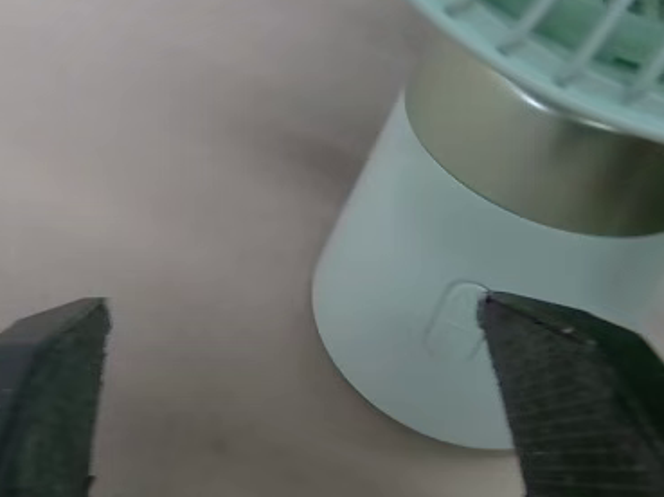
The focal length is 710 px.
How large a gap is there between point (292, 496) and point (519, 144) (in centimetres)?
8.5

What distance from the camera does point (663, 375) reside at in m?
0.074

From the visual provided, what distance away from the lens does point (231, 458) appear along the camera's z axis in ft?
0.500

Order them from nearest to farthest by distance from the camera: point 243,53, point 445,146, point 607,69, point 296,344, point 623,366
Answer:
point 623,366, point 607,69, point 445,146, point 296,344, point 243,53

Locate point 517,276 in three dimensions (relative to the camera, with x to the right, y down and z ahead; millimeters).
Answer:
(37, 6, 145)

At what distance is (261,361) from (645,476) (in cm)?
11.8

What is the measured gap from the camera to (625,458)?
0.068 metres

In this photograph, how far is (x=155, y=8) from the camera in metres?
0.280

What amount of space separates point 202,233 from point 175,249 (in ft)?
0.033

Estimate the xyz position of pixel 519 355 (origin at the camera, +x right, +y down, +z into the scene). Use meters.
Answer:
(0.025, 0.014, 0.098)

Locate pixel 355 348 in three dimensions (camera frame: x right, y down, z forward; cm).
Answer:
(0.5, 2.4, 16.9)

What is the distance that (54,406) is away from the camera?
0.233 feet

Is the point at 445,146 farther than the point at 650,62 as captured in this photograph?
Yes

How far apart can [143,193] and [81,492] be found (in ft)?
0.452

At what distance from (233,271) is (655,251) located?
0.102m

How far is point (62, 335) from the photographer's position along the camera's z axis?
7.7cm

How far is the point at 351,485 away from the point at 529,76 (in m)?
0.097

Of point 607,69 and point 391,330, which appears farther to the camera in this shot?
point 391,330

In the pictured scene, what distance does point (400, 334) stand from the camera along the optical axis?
0.159 metres

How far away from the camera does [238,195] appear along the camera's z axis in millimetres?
212

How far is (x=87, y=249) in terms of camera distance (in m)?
0.187

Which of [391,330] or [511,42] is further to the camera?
[391,330]

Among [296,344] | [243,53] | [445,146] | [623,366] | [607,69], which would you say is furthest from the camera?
[243,53]
